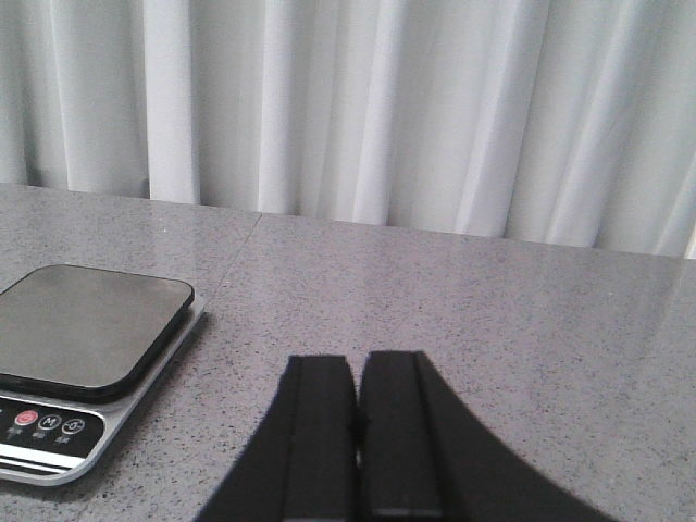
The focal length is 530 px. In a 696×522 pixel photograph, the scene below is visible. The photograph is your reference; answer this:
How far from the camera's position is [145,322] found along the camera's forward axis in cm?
39.5

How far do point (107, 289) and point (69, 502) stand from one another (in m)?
0.176

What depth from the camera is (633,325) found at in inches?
21.03

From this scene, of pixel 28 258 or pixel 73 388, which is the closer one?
pixel 73 388

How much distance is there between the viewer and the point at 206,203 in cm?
74.2

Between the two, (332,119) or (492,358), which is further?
(332,119)

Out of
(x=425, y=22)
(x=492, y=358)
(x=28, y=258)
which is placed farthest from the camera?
(x=425, y=22)

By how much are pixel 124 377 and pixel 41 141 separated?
1.757 ft

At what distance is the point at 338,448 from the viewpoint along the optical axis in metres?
0.078

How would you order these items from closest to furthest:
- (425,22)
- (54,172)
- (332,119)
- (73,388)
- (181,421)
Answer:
(73,388)
(181,421)
(425,22)
(332,119)
(54,172)

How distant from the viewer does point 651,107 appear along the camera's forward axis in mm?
660

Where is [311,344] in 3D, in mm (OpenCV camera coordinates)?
(-28, 81, 452)

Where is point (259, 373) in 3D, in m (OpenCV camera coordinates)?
(-0.065, 0.096, 0.411)

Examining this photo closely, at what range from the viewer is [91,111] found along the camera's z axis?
693mm

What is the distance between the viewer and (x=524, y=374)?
0.442 meters

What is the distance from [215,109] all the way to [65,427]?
476mm

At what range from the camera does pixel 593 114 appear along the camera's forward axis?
64.9cm

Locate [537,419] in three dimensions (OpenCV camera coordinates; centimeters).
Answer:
(14.1, 12.5, 39.4)

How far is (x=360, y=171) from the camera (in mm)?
701

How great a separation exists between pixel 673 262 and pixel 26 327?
717 mm

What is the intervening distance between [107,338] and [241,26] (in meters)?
0.438

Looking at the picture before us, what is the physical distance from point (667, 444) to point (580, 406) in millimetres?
60

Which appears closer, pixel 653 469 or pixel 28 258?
pixel 653 469
